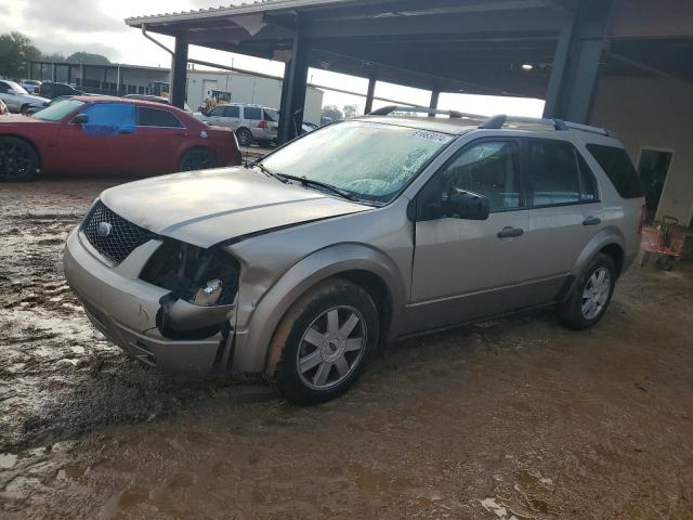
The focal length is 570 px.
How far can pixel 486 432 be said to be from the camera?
10.8 ft

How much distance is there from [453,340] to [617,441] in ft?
4.95

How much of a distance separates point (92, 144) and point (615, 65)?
38.0 feet

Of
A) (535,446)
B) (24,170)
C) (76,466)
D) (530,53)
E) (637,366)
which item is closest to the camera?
(76,466)

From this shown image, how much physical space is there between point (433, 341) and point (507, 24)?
6.68 m

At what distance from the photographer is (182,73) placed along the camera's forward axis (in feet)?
56.4

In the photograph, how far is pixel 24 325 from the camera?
12.9 ft

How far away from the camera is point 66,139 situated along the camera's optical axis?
9148 millimetres

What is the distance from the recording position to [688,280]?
830 centimetres

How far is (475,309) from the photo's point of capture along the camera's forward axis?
4082mm

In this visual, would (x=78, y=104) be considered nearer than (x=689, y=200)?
Yes

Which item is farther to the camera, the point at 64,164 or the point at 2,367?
the point at 64,164

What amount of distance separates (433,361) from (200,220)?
2100mm

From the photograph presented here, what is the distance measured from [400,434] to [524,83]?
16.9 metres

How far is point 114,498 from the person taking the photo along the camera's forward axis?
2434mm

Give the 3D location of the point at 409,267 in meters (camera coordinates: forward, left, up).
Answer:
(3.51, -0.39, -0.04)

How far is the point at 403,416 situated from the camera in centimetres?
337

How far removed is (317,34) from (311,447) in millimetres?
11082

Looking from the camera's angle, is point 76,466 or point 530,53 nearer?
point 76,466

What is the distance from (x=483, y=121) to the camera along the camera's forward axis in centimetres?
443

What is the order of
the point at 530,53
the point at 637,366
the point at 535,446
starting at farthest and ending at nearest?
the point at 530,53, the point at 637,366, the point at 535,446

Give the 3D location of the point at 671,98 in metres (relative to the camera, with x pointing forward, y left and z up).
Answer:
(14.32, -8.20, 4.08)

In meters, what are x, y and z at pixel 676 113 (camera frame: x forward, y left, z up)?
(14.30, -8.29, 3.69)
